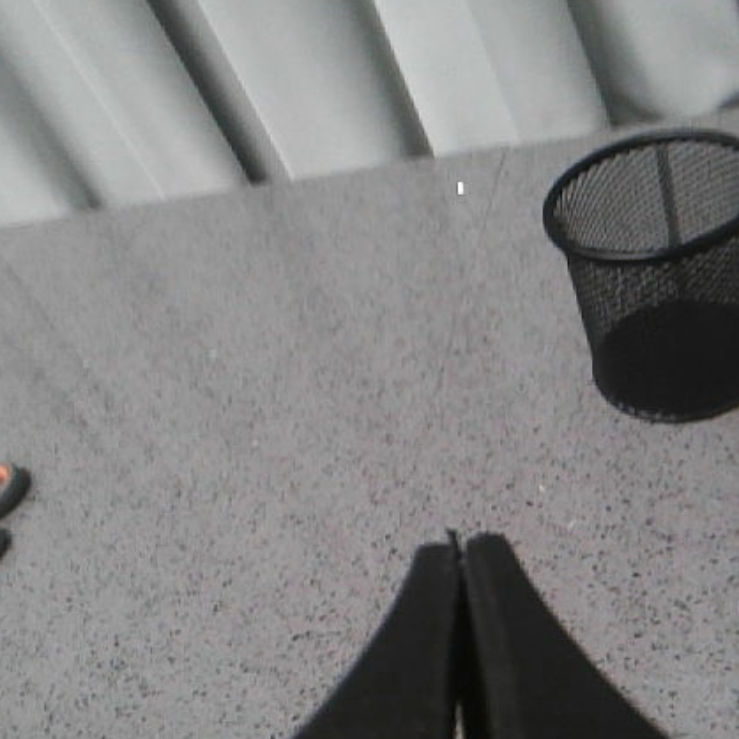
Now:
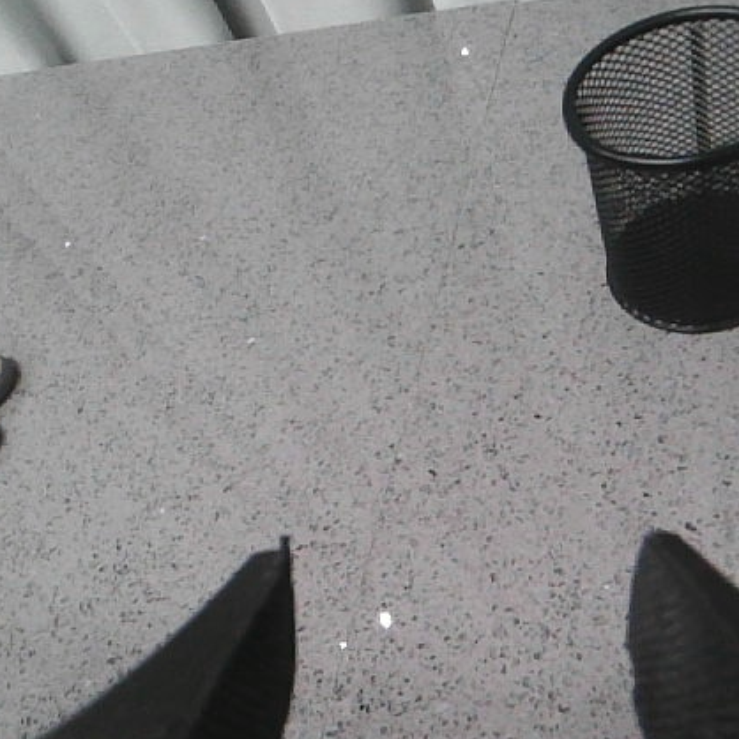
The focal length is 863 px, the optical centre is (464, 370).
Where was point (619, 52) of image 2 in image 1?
[594, 170]
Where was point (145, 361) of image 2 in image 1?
[153, 466]
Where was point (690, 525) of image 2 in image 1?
[679, 603]
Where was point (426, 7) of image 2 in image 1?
[426, 153]
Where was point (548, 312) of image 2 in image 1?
[539, 408]
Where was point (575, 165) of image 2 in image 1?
[562, 279]
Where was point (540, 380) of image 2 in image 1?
[531, 471]
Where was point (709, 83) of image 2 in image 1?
[675, 193]
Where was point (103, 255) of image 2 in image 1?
[118, 372]
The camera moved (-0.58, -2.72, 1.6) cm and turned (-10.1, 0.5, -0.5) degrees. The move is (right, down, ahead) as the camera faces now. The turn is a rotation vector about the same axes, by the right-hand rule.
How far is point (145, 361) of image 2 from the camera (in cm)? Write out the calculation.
Same point in image 1: (153, 466)
Lens distortion: small
With the camera's turn undone = (153, 466) rotated by (10.1, -0.5, 0.5) degrees = (145, 311)
Shift in y = 311 − 361 = -50 px
Pixels from centre = 311 − 370 = -59 px
Depth = (focal length × move down − pixels from centre × move ahead) ÷ shift = (863 × (-2.72) − (-59) × 1.6) ÷ (-50) = (-2347.36 − (-94.4)) ÷ (-50) = -2252.96 ÷ (-50) = 45.1 cm
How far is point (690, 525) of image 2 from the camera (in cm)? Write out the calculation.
Same point in image 1: (679, 603)
Lens distortion: small
With the camera's turn undone = (679, 603) rotated by (10.1, -0.5, 0.5) degrees = (663, 447)
Shift in y = 447 − 525 = -78 px
Pixels from centre = 447 − 370 = 77 px
Depth = (focal length × move down − pixels from centre × move ahead) ÷ shift = (863 × (-2.72) − 77 × 1.6) ÷ (-78) = (-2347.36 − 123.2) ÷ (-78) = -2470.56 ÷ (-78) = 31.7 cm
